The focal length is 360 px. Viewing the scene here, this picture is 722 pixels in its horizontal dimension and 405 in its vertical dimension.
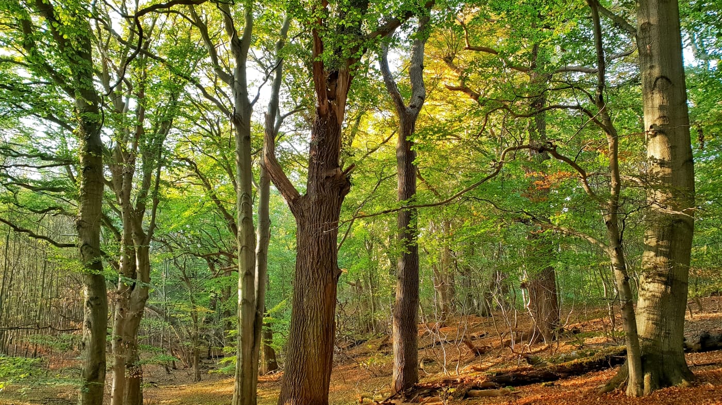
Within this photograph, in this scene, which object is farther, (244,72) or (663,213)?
(244,72)

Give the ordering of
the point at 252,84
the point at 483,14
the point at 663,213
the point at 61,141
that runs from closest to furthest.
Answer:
the point at 663,213, the point at 483,14, the point at 61,141, the point at 252,84

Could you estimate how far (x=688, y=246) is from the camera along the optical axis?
4.04 meters

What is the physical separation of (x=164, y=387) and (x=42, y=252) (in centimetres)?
898

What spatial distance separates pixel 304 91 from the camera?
26.5ft

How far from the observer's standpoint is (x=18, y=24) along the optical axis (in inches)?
219

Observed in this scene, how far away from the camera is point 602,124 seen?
3807 mm

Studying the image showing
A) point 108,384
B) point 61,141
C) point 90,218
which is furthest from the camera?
point 108,384

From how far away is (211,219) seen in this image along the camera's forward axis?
14086mm

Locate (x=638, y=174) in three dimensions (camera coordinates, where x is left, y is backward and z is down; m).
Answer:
(-3.20, -4.21, -0.32)

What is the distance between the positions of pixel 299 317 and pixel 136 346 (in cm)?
609

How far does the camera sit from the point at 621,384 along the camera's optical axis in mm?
4121

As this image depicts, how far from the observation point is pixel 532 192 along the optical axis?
627 cm

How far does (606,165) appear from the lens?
5.99m

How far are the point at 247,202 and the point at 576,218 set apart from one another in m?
5.26

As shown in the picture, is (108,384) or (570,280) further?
(108,384)

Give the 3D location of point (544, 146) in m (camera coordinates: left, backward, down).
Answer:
(-1.99, -3.94, -0.61)

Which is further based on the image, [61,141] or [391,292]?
[391,292]

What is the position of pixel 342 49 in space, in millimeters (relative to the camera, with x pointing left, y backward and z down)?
(239, -4758, -1998)

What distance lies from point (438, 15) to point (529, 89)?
1.81m

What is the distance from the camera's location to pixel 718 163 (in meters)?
5.83

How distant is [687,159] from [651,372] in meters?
2.40

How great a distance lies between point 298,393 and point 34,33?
18.7 feet
